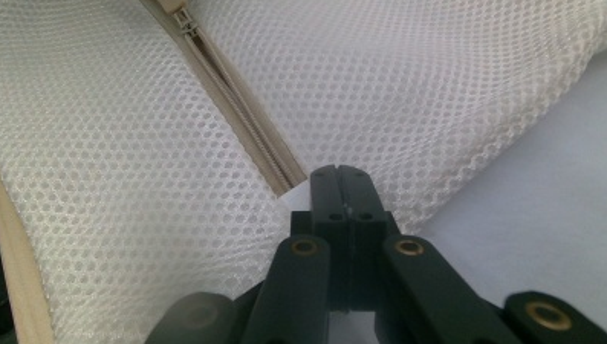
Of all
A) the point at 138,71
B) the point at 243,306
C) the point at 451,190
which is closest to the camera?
the point at 243,306

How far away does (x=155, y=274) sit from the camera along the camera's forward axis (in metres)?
0.086

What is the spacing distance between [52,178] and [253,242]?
0.212 feet

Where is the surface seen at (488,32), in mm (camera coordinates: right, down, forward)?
(78, -59, 138)

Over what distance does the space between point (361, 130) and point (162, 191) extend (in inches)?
2.48

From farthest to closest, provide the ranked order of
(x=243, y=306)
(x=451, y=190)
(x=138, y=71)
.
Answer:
1. (x=138, y=71)
2. (x=451, y=190)
3. (x=243, y=306)

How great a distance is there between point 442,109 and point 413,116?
1.1cm

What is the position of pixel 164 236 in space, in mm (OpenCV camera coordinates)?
(-38, 17, 90)

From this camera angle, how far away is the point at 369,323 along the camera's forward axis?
0.088m

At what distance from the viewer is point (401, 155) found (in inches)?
3.94

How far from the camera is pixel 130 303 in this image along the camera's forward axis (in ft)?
0.260

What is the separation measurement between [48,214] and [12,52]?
9.1 centimetres

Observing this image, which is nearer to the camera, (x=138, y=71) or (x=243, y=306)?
(x=243, y=306)

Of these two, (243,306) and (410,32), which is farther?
(410,32)

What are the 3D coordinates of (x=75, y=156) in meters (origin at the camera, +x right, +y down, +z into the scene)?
(-0.070, -0.005, 0.103)

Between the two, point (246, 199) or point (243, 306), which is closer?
point (243, 306)

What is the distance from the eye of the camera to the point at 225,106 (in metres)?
0.115

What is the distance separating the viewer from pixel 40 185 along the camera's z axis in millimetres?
98

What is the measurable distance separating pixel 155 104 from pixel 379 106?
0.254 feet

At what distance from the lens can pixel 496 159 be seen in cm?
10.3

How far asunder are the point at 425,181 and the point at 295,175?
0.038m

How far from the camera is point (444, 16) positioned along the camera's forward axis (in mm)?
151

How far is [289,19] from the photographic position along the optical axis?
0.482 ft
